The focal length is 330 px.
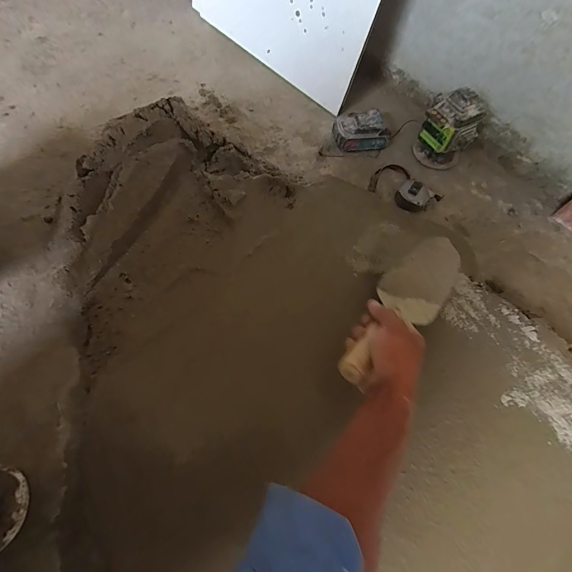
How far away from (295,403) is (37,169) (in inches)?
25.31

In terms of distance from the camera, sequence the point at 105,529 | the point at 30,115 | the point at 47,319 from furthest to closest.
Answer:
the point at 30,115 > the point at 47,319 > the point at 105,529

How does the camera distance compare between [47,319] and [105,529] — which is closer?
[105,529]

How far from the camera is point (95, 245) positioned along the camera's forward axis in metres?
0.496

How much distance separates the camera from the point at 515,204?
2.237 feet

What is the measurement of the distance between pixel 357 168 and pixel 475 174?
25.6 centimetres

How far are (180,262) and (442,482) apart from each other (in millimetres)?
486

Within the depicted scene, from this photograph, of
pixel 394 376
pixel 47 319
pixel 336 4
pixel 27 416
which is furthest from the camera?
pixel 336 4

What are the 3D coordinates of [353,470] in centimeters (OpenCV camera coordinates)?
(6.2, 17.1, 30.6)

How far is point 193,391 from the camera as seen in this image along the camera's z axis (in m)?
0.509

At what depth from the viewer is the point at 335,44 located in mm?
672

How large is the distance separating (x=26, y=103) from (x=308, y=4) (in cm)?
63.2

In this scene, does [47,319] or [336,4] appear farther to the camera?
[336,4]

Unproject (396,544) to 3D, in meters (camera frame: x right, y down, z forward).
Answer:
(0.136, 0.318, 0.407)

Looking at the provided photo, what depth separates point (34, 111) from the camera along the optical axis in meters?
0.706

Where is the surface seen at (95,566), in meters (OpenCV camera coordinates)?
(-0.235, 0.346, 0.409)

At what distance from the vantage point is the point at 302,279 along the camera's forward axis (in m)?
0.558

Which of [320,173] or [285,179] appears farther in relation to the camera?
[320,173]

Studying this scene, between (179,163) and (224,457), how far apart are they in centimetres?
48.0

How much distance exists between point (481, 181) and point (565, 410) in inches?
17.99

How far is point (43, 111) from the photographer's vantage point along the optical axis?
0.708m

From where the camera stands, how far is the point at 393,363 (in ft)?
1.188

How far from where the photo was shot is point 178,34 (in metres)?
0.833
